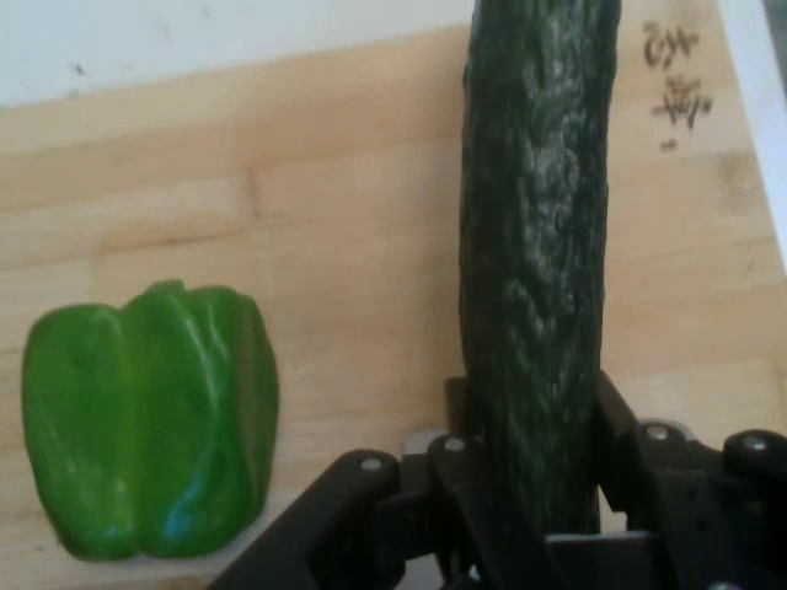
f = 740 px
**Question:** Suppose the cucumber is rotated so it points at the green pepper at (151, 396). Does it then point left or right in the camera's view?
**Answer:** left

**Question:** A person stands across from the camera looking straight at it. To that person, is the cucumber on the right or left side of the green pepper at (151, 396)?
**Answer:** left

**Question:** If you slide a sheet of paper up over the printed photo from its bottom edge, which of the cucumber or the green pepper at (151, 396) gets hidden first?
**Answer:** the green pepper

